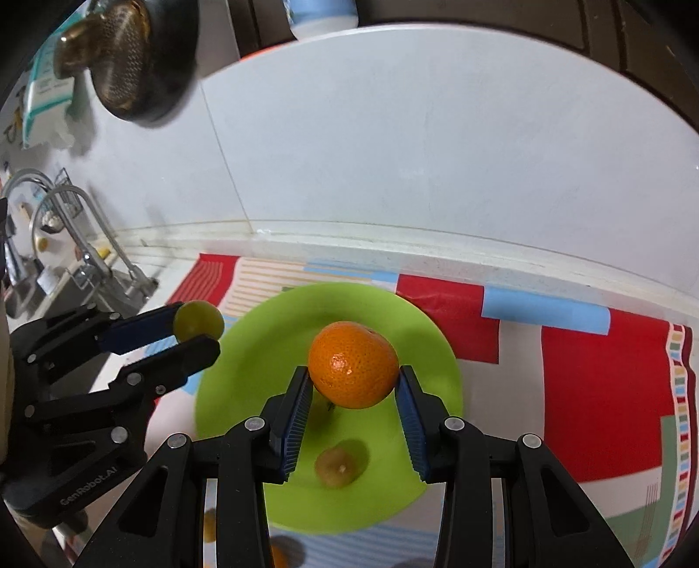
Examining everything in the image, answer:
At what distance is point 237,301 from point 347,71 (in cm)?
26.3

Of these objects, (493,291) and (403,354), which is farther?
(493,291)

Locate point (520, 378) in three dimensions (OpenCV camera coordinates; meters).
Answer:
(0.143, 0.067, 0.191)

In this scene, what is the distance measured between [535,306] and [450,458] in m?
0.221

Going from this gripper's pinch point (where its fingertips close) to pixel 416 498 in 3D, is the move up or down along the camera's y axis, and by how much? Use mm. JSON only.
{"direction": "down", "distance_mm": 87}

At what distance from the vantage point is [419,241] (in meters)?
0.250

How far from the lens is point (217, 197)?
0.945ft

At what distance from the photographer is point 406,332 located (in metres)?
0.222

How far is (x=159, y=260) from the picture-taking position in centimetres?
40.7

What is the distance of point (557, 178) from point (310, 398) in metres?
0.233

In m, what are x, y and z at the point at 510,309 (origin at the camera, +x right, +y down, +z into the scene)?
(0.151, 0.009, 0.226)

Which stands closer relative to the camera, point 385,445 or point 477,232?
point 385,445

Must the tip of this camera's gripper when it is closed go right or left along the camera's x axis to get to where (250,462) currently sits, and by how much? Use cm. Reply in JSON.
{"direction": "left", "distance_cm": 2.8}

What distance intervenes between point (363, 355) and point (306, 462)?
0.126 m

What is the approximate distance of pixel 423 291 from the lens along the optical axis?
0.824 ft

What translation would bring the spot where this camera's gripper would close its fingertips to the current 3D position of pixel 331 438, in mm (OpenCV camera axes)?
(-17, 66, 51)

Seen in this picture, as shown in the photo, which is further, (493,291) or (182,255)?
(182,255)

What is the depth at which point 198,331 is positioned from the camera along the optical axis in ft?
0.414

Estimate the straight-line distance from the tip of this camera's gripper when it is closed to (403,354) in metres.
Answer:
0.092

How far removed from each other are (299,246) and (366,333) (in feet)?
0.677

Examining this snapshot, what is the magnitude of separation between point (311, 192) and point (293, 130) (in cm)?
6.7

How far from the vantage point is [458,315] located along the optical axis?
0.236 m

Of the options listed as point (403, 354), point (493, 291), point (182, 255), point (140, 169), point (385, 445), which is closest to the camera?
point (385, 445)

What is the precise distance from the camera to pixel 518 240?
0.211m

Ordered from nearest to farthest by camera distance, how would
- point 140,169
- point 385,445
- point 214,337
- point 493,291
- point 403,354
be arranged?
point 214,337 < point 385,445 < point 403,354 < point 493,291 < point 140,169

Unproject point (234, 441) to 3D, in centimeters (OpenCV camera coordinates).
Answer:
(-3.4, 4.0, 6.3)

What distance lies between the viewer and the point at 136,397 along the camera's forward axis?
0.243ft
